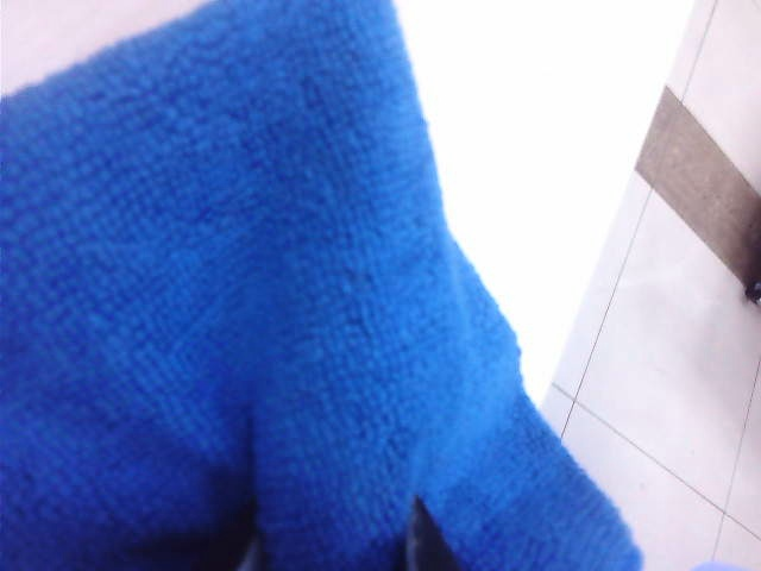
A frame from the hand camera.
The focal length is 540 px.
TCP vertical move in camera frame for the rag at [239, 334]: Up
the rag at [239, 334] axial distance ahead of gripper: 9 mm
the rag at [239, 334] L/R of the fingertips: Left
